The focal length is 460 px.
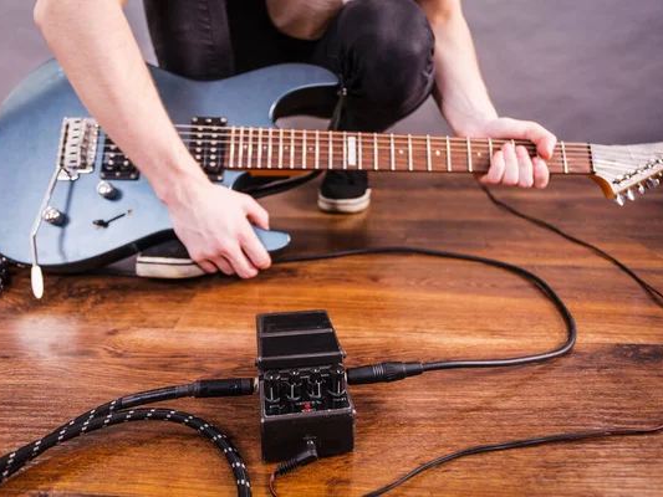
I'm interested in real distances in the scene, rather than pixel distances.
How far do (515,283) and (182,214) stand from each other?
624 mm

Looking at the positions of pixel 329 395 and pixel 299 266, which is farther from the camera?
pixel 299 266

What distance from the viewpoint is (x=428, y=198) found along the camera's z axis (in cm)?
129

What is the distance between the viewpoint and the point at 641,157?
0.93 meters

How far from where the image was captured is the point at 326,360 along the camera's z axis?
471 mm

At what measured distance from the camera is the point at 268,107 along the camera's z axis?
2.91ft

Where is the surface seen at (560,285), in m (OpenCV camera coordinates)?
(0.43, 0.07, 0.87)

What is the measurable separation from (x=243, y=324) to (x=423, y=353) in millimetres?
291

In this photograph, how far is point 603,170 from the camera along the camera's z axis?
918mm

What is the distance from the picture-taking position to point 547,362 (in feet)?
2.20

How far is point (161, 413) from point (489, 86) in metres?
1.35

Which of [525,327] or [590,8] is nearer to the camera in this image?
[525,327]

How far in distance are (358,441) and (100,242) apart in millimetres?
570

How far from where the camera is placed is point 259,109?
2.90 feet

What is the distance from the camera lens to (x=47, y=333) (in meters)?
0.72

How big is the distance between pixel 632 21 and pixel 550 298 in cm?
104

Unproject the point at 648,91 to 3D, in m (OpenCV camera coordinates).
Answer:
(0.98, -0.49, 1.43)

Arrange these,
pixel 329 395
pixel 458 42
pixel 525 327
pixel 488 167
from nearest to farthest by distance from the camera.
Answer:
pixel 329 395, pixel 525 327, pixel 488 167, pixel 458 42

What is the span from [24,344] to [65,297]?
0.14 m

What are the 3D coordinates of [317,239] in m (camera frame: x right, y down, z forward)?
(-0.03, -0.02, 1.06)

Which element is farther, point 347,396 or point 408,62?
point 408,62

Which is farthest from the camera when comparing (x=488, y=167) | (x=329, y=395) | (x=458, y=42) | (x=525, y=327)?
(x=458, y=42)

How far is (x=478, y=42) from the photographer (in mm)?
1386
